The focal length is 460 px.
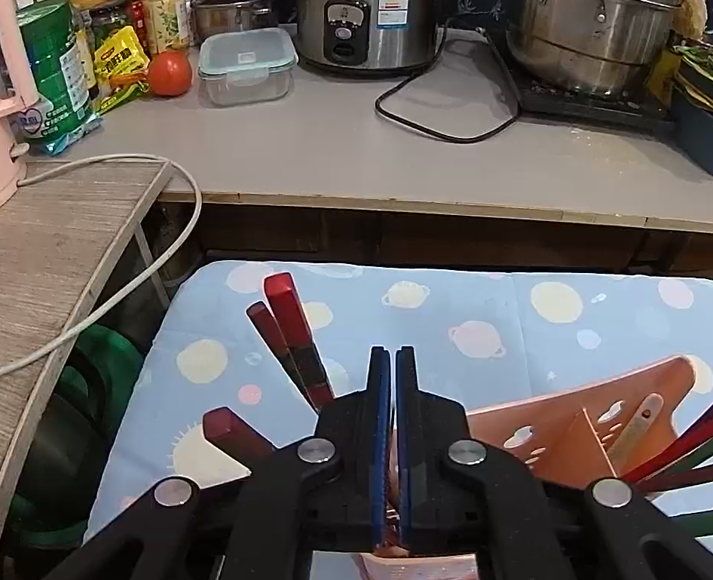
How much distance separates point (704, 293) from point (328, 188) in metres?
0.45

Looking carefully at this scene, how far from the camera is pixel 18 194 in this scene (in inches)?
17.54

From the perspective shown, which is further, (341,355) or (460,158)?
(460,158)

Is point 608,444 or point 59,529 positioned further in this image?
point 59,529

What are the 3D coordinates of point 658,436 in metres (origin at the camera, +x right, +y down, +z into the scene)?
(0.176, 0.093, 0.224)

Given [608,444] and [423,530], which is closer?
[423,530]

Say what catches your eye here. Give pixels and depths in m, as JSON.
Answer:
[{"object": "pink utensil basket", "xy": [550, 428], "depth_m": 0.225}]

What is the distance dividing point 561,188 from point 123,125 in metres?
0.62

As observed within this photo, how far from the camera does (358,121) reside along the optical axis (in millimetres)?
599

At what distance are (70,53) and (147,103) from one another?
0.17 meters

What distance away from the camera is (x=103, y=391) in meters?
0.56

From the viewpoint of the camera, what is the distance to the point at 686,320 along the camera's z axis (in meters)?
0.40

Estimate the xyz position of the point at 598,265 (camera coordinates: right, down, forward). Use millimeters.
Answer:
(381, -33, 663)

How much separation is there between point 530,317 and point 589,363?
0.07 m

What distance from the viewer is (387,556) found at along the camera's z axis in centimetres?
15.9

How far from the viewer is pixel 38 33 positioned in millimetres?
424

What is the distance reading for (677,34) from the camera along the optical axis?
23.25 inches

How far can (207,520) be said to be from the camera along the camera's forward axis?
0.232 feet
